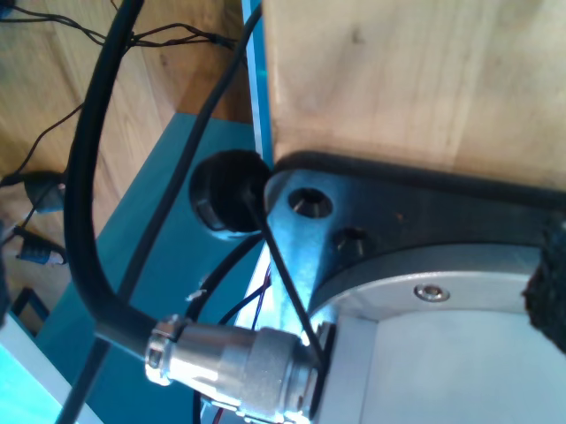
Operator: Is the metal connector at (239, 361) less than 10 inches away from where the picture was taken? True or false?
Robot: True.
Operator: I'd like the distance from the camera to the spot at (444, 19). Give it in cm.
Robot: 9.6 centimetres.
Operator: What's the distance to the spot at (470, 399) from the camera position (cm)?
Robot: 11.8 centimetres.
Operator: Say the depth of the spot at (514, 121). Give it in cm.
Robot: 10.8 centimetres.
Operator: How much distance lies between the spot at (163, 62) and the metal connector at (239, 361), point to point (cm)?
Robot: 117.6 centimetres.
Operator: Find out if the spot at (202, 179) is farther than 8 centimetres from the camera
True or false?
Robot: True.
